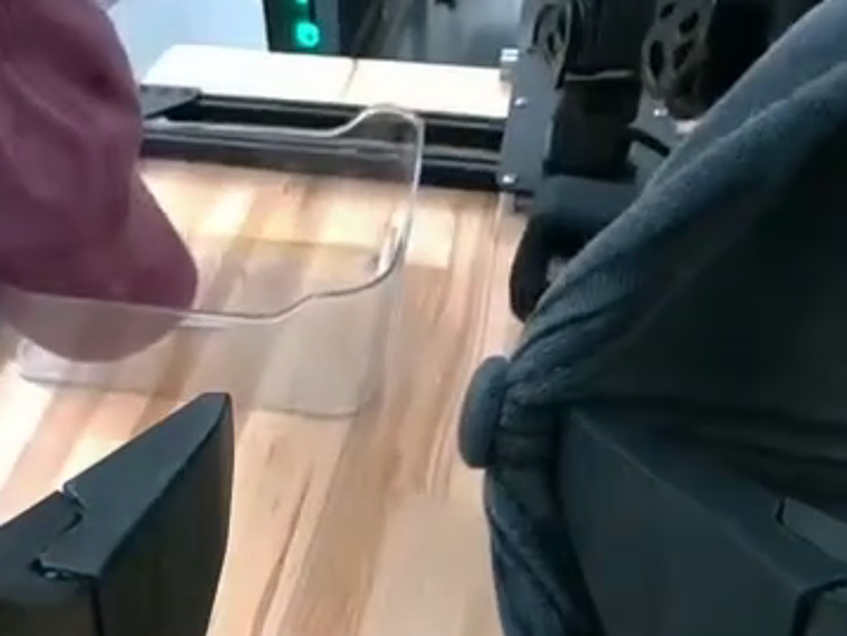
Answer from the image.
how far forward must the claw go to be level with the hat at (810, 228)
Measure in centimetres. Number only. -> 0.5
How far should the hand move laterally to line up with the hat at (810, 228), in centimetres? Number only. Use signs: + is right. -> 5.4
